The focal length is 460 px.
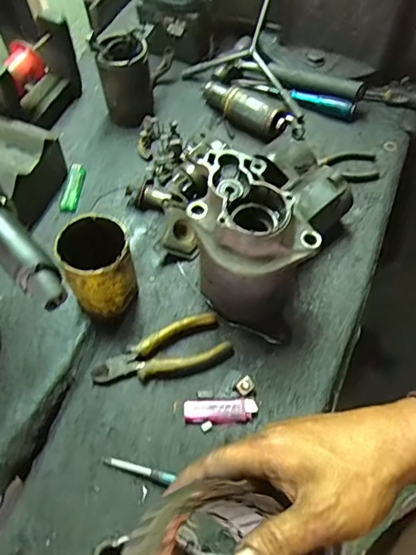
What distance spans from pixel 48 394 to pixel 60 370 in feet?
0.09

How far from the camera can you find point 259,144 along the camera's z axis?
70.2cm

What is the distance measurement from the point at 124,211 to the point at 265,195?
250 millimetres

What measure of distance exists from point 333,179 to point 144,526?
0.45 meters

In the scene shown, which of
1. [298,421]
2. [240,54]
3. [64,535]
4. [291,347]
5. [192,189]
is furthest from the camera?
[240,54]

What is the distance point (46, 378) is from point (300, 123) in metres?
0.51

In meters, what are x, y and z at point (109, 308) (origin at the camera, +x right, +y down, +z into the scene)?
(-0.114, 0.036, 0.535)

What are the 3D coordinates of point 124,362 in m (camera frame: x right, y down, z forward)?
(-0.095, 0.097, 0.521)

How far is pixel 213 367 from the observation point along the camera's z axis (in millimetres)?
535

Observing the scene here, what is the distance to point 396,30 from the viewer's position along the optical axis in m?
0.69

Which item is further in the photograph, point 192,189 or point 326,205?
point 192,189

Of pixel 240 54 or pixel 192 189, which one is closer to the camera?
pixel 192 189

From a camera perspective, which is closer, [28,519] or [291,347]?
[28,519]

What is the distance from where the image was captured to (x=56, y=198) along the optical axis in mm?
647

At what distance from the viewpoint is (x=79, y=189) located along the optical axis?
65.2 cm

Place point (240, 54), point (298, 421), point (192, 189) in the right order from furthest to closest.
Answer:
point (240, 54)
point (192, 189)
point (298, 421)

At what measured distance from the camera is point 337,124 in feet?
2.35

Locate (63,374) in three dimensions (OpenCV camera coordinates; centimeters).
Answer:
(-16.7, 11.2, 53.1)

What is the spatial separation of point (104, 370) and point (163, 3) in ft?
1.88

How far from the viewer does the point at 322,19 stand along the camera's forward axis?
2.336ft

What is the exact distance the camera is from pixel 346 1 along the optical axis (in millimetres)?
656

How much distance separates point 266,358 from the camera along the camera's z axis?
53.6 cm

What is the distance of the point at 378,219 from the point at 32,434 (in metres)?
0.52
